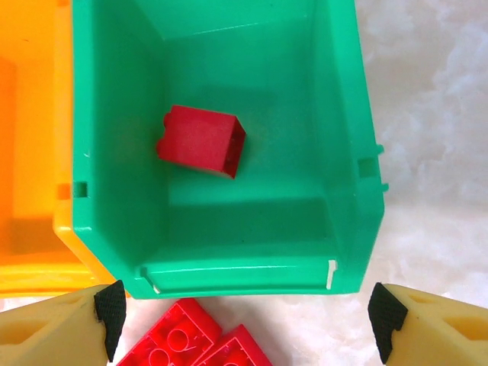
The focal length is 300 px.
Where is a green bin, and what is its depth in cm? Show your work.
Position in the image: (347, 191)
Opposite edges: (73, 149), (383, 149)
Span in pixels = 383 - 73 = 310 px
Physical span ≈ 12.4 cm
Depth = focal length × physical span / span in pixels = 300 × 12.4 / 310 = 12.0 cm
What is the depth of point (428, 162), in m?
0.18
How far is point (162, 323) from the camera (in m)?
0.17
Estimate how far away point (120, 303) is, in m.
0.09
